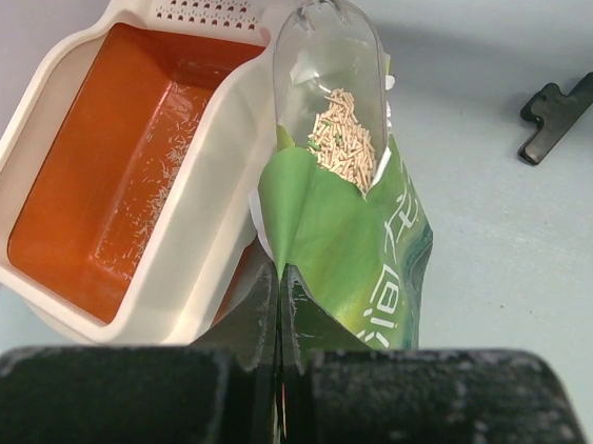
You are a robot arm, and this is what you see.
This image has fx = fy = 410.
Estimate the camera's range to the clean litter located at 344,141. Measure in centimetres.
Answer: 20.9
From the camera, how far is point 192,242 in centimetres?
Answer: 34.2
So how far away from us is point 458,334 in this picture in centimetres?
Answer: 38.3
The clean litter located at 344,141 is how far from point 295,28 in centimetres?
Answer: 7.2
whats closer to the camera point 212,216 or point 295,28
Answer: point 295,28
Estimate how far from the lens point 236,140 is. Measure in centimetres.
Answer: 35.2
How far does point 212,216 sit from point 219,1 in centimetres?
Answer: 24.3
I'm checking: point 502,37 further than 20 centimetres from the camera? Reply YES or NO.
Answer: YES
